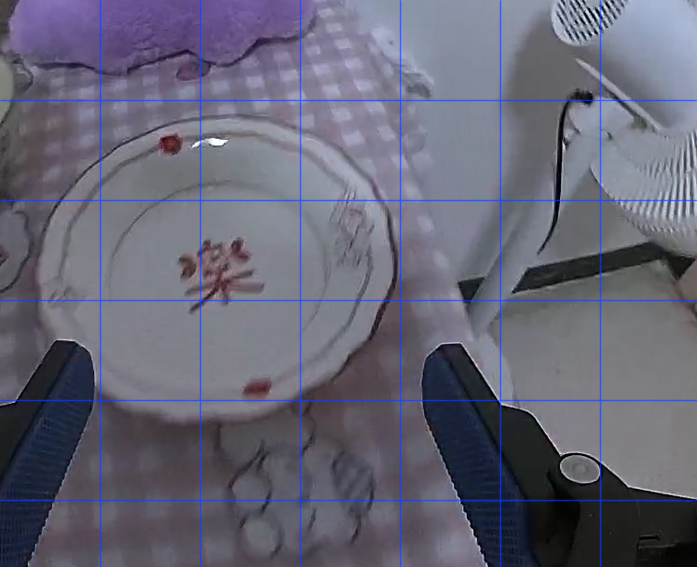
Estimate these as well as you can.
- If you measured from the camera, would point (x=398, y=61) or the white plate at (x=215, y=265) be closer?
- the white plate at (x=215, y=265)
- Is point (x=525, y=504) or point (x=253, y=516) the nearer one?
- point (x=525, y=504)
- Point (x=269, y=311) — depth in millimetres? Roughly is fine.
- 280 mm
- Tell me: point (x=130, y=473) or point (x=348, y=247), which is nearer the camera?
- point (x=130, y=473)
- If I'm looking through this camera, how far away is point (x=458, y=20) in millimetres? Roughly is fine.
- 524 mm
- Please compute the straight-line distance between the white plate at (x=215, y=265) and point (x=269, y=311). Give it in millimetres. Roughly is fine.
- 39 mm
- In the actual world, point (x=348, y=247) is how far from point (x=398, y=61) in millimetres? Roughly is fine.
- 320 mm
